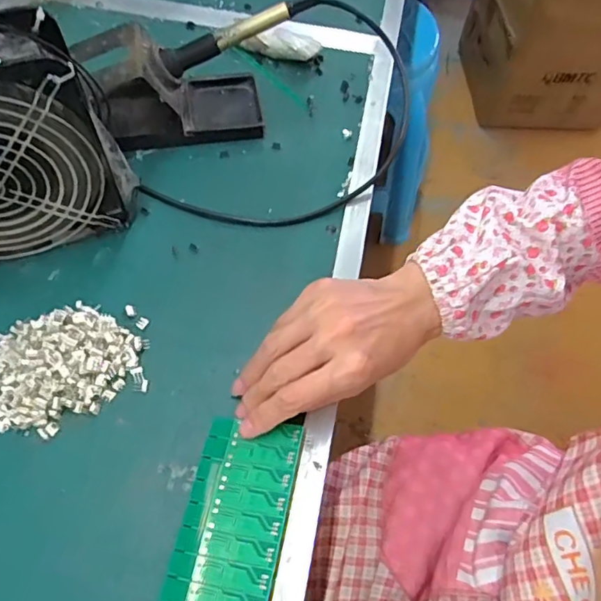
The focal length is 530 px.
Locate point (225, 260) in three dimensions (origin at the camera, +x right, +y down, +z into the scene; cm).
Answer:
(-5.8, -3.0, 41.5)

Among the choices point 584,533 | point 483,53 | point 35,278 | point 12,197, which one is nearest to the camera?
point 584,533

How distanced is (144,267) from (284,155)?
16.3cm

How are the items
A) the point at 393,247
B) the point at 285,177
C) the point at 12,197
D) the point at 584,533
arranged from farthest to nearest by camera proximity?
the point at 393,247 → the point at 285,177 → the point at 12,197 → the point at 584,533

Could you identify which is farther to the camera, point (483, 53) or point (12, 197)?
point (483, 53)

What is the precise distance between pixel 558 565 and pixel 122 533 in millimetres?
255

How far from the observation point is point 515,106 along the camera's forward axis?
1.593 m

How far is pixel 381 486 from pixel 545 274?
0.234 m

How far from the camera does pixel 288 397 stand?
12.04 inches

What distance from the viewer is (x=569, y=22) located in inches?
55.32

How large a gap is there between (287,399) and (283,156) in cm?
25.1

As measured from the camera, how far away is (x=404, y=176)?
4.132 feet

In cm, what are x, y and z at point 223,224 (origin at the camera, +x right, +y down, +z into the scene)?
(-6.2, -6.0, 42.9)

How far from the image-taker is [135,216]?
427 mm

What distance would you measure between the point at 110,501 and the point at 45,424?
66 mm

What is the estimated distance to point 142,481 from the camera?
33.0cm

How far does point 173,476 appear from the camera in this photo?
1.084 ft

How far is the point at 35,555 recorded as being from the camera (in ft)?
1.006

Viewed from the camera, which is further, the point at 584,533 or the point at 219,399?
the point at 219,399

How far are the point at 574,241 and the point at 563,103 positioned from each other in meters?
1.466

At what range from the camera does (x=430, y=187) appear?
1393 mm

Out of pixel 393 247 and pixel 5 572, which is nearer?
pixel 5 572

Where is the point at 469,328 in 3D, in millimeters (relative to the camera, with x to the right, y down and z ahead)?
(115, 20, 357)
